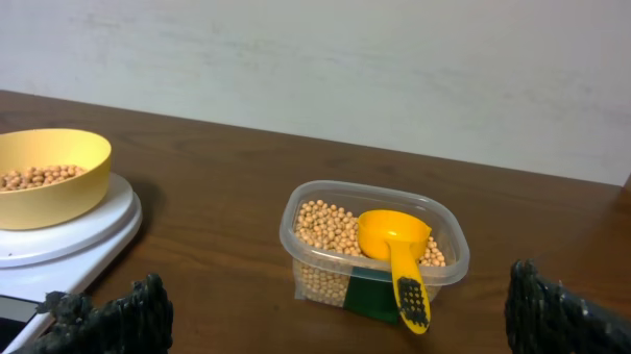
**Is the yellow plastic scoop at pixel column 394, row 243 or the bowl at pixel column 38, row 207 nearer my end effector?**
The yellow plastic scoop.

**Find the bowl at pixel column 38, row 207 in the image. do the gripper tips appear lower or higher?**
Lower.

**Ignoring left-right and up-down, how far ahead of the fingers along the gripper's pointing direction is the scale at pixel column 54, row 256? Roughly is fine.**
6 in.

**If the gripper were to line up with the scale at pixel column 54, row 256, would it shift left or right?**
Left.

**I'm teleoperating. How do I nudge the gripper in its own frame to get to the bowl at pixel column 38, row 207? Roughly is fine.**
9 in left; 2 in down; 6 in forward.

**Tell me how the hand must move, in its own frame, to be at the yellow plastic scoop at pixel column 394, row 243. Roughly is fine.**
2 in right; 3 in down; 6 in forward.

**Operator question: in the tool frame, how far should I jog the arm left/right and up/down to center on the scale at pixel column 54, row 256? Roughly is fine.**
9 in left; 4 in down.

